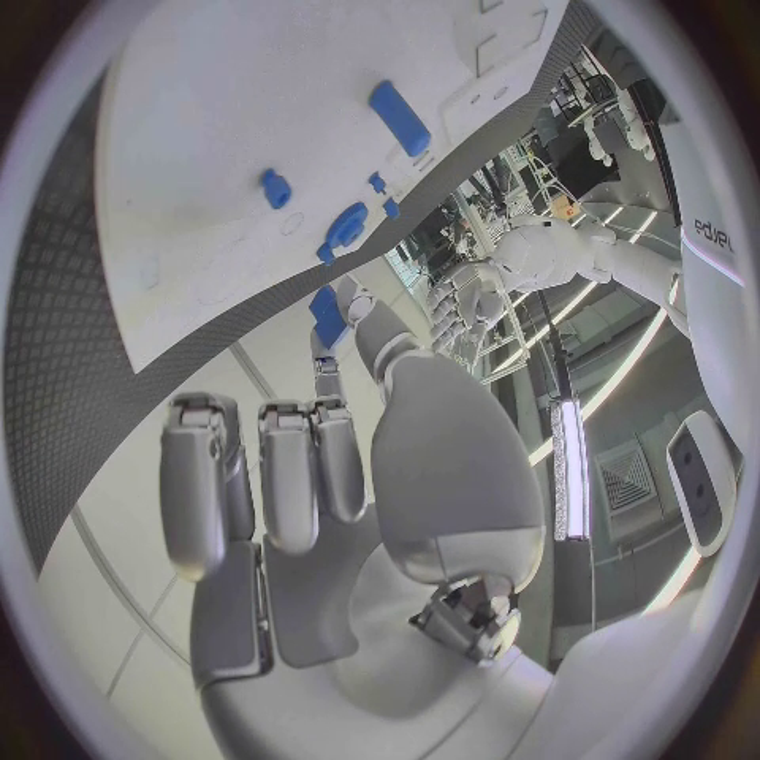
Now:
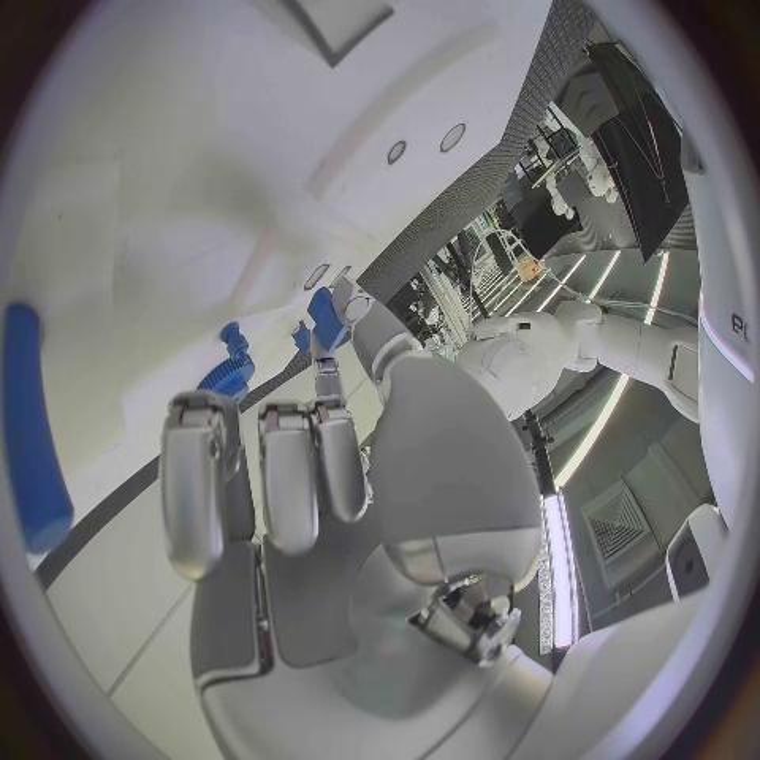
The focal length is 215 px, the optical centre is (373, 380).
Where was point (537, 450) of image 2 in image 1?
[558, 362]
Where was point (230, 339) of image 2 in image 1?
[373, 183]
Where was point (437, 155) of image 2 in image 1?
[490, 103]
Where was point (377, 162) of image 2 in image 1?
[464, 104]
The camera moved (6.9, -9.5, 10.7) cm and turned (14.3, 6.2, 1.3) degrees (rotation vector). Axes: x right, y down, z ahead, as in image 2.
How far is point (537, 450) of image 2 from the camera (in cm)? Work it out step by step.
Same point in image 1: (558, 362)
Lens distortion: too large to triangulate
Depth by eye ~ 57.7 cm
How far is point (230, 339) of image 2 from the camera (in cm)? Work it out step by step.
Same point in image 1: (373, 183)
Lens distortion: too large to triangulate
Depth by eye ~ 12.3 cm
